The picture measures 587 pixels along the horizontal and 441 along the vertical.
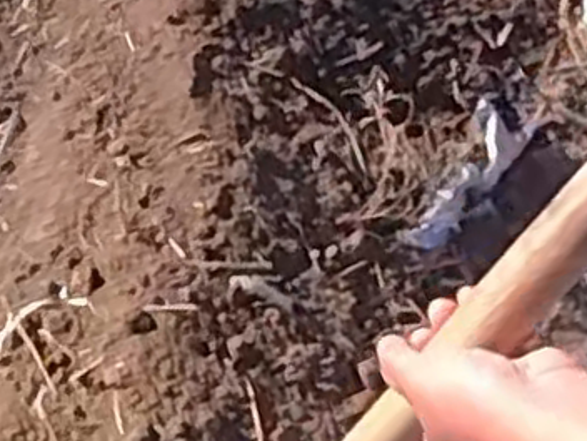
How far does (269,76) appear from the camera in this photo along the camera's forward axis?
1.500m

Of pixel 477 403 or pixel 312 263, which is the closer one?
pixel 477 403

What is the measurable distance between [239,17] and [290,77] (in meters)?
0.116

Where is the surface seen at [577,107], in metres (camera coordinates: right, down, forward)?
(0.445, -0.177, 1.730)

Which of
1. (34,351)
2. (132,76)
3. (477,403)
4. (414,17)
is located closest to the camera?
(477,403)

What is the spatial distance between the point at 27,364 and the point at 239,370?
0.265m

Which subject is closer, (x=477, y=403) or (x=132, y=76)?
(x=477, y=403)

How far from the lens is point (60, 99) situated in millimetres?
1560

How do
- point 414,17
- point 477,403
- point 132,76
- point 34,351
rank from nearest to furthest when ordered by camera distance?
point 477,403, point 34,351, point 132,76, point 414,17

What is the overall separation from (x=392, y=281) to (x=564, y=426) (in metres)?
0.918

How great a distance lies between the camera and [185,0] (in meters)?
1.535

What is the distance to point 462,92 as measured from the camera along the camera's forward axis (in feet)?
5.389

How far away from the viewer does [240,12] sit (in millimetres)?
1536

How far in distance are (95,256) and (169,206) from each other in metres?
0.113

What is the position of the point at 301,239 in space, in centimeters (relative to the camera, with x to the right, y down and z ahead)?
(0.9, 2.4, 137.9)

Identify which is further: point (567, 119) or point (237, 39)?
point (567, 119)

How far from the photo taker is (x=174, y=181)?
4.527ft

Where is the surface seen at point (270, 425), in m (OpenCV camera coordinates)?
(-0.026, 0.236, 1.245)

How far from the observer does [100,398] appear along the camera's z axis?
123.7cm

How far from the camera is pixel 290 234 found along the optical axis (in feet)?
4.522

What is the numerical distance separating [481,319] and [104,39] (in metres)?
1.115

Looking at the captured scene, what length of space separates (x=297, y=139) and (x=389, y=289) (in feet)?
0.774

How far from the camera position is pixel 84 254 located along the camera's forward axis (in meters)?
1.373
